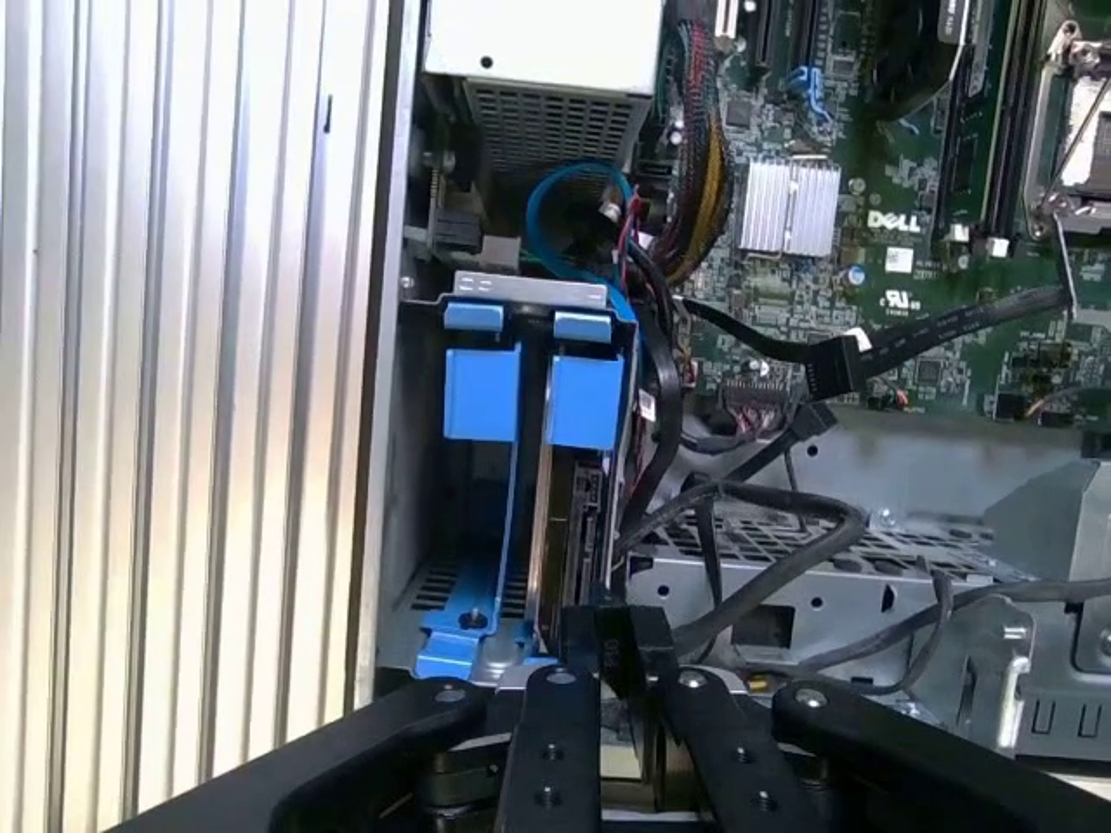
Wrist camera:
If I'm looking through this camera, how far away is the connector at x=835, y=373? 163 millimeters.
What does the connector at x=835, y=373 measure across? 13 millimeters.
